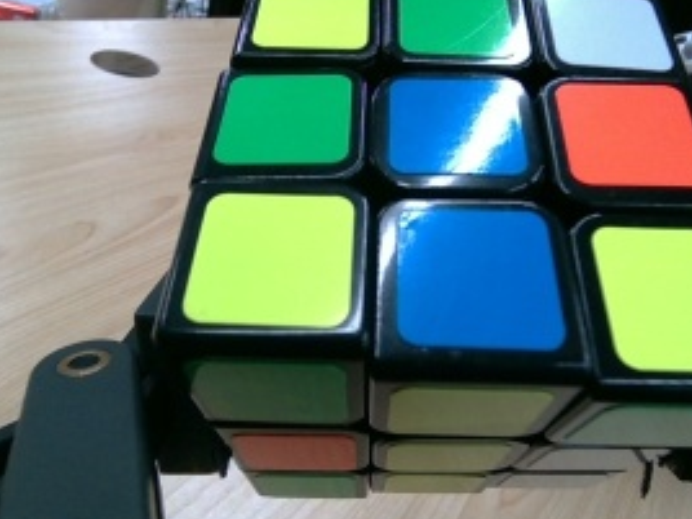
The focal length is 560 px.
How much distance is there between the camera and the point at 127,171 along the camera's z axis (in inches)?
12.54

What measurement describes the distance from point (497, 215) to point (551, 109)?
2.0 centimetres

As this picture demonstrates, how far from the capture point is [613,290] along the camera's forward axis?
0.206 ft

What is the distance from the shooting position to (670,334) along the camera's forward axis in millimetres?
60

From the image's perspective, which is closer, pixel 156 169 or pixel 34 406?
pixel 34 406

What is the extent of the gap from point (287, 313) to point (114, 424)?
25mm

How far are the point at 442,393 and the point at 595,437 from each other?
2.6 centimetres

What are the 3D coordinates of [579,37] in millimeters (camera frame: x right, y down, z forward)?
(36, -34, 84)

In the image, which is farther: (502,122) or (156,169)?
(156,169)

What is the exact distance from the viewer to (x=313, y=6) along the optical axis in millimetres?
90

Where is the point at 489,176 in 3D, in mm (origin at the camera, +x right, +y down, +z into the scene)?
(18, -11, 71)

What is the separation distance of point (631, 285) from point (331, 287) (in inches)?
1.35

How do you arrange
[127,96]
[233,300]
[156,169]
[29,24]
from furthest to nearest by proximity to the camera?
[29,24] > [127,96] > [156,169] > [233,300]

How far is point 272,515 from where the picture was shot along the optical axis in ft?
0.618

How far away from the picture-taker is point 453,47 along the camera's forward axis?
3.27 inches

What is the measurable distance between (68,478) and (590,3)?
9.8 centimetres

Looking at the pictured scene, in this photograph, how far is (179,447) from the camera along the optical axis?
9.1 cm

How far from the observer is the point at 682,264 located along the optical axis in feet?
0.210

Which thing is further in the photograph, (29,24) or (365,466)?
(29,24)

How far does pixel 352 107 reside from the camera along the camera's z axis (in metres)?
0.078

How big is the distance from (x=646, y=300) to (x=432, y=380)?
0.026m

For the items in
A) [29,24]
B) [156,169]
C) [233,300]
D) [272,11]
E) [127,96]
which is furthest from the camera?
[29,24]

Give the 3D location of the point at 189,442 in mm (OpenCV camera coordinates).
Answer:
(-25, 29, 91)
